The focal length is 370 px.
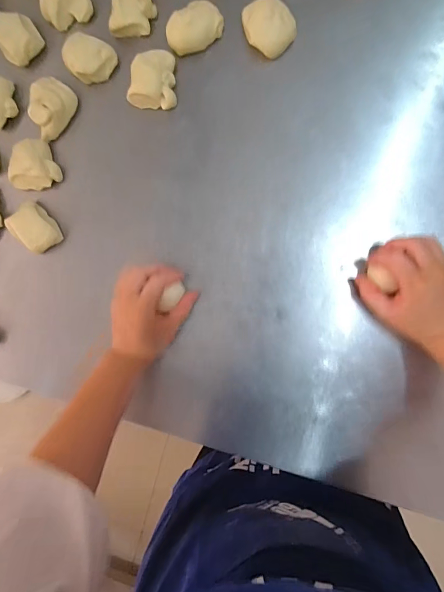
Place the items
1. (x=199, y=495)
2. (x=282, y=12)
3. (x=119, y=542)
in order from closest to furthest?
(x=282, y=12), (x=199, y=495), (x=119, y=542)

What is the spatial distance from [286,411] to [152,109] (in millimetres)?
443

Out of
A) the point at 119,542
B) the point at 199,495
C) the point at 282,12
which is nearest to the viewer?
the point at 282,12

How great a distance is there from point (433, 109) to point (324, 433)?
43.4cm

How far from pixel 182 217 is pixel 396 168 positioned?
28.4cm

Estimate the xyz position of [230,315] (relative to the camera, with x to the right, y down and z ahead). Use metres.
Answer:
(0.011, 0.027, 0.502)

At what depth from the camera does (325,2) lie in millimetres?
464

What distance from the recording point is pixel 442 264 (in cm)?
40.9

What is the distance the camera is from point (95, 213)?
1.723 ft

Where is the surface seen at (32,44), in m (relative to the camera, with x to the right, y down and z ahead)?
(-0.253, -0.336, 0.494)

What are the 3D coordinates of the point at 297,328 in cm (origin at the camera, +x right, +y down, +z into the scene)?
(10.0, 4.3, 48.9)

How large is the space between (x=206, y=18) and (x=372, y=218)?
12.86 inches

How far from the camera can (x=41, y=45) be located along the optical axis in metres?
0.503

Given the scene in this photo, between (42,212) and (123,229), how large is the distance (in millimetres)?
109

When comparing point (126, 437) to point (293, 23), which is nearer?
point (293, 23)

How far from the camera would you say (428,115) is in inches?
18.19

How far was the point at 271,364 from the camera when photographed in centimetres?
49.8

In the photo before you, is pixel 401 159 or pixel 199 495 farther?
pixel 199 495

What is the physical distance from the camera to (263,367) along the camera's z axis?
501 mm

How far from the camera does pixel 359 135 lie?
0.467 m

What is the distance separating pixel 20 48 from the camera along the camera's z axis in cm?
48.7

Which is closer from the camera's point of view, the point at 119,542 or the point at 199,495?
the point at 199,495

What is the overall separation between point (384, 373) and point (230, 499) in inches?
10.69
